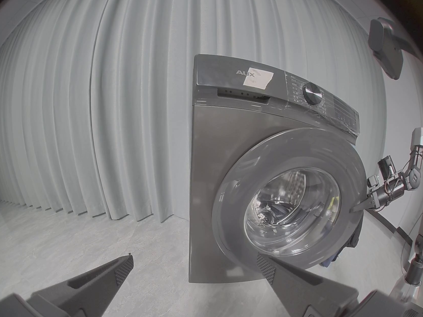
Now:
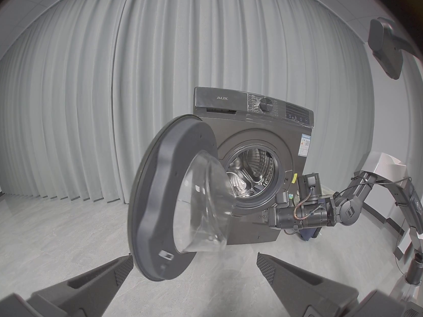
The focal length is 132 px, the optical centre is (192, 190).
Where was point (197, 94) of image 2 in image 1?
[201, 65]
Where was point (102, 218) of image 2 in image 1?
[84, 237]
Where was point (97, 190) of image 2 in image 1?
[80, 202]
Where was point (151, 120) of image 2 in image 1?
[139, 117]
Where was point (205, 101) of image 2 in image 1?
[214, 77]
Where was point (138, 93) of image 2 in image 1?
[122, 83]
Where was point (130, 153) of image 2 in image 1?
[114, 159]
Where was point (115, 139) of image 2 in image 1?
[94, 142]
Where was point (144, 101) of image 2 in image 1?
[129, 93]
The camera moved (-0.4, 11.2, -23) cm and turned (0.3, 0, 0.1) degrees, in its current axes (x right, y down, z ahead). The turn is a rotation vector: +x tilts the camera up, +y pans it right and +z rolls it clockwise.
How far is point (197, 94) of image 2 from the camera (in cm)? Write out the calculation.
Same point in image 1: (201, 65)
Lens distortion: too large to triangulate
Depth by eye ≈ 44.1 cm
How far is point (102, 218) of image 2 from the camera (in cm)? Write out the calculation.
Same point in image 1: (84, 237)
Lens distortion: too large to triangulate
Depth by eye ≈ 98.9 cm
